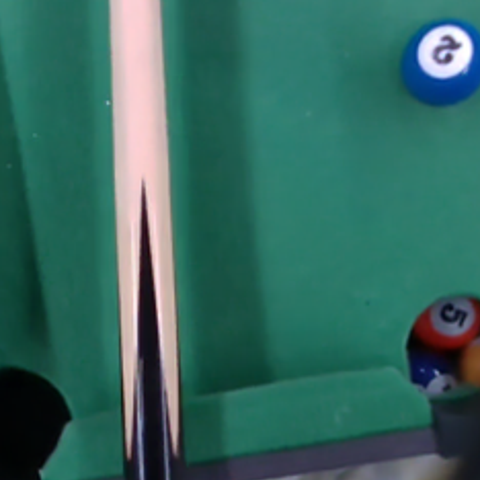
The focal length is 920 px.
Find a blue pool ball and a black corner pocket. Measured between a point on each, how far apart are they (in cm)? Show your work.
Blue pool ball: pixel (446, 58), depth ≈ 26.9 cm
Black corner pocket: pixel (3, 433), depth ≈ 28.9 cm
Offset in the image plane ≈ 17.2 cm
Depth offset = 28.9 − 26.9 = 2.0 cm
Total distance = √(offset in the image plane² + depth offset²) = √(17.2² + 2.0²) = 17.3 cm
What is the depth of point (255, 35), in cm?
29.3
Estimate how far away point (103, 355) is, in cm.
29.6
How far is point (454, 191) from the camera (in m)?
0.293
